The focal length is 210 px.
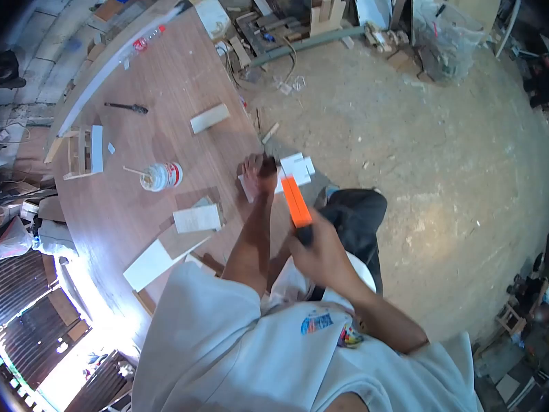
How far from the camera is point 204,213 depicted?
0.580 meters

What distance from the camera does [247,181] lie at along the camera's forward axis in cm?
55.9

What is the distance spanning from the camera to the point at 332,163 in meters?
1.320

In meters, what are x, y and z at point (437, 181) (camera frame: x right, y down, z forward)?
(1.195, -0.196, 1.210)

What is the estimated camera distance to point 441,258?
4.314ft

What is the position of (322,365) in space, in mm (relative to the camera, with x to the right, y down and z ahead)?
(50, 169, 172)

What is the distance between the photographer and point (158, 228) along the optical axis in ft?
2.251

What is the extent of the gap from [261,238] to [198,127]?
39.6 centimetres

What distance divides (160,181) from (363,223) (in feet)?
1.805

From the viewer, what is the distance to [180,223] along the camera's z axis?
23.44 inches

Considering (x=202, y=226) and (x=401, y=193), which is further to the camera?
(x=401, y=193)

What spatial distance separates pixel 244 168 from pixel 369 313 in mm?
457

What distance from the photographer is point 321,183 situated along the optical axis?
52.63 inches

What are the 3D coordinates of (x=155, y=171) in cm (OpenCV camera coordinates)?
(-32.4, -9.5, 50.2)

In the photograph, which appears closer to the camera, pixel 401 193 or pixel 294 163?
pixel 294 163

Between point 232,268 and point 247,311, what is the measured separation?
0.099m

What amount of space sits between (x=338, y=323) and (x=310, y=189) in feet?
3.685

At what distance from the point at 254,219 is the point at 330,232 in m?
0.212

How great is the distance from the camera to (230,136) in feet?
1.906

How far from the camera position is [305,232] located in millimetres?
278
